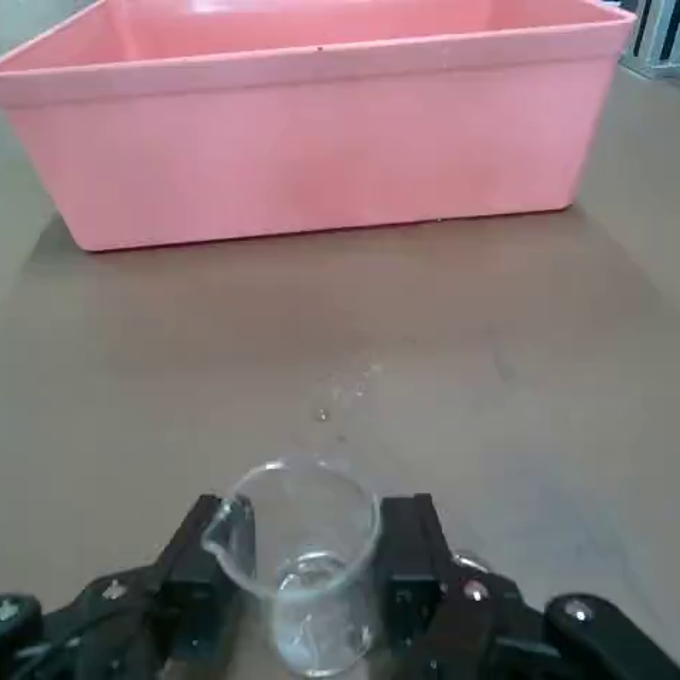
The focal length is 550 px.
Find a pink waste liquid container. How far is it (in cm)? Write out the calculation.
Pixel: (173, 121)
Edge pixels: (13, 125), (595, 125)
Size in pixels = 595 - 13 = 582 px
Actual size ≈ 29.9 cm
Distance from the camera = focal length × actual size / size in pixels = 550 × 29.9 / 582 = 28.3 cm
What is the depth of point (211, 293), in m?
0.286
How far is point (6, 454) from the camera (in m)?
0.211
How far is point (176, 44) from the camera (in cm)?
45.3
